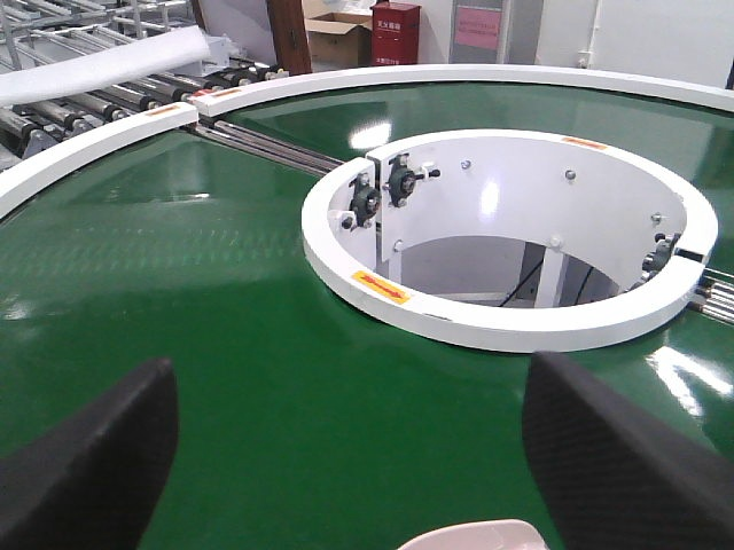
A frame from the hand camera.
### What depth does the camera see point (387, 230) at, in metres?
About 1.114m.

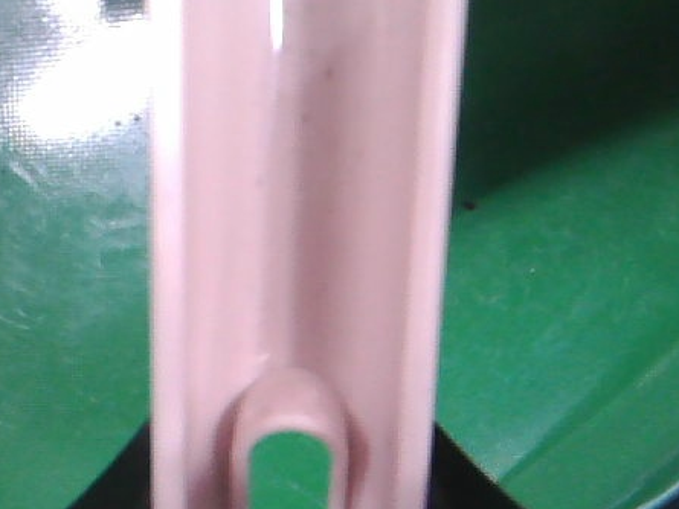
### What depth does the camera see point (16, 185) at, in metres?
About 0.169m.

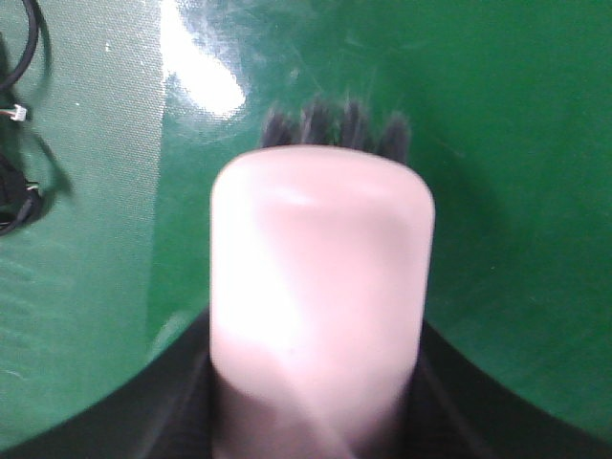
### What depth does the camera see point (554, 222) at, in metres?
About 0.214m.

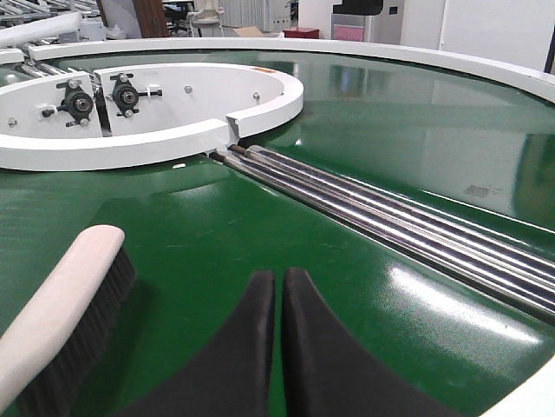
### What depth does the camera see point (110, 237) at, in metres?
About 0.333m.

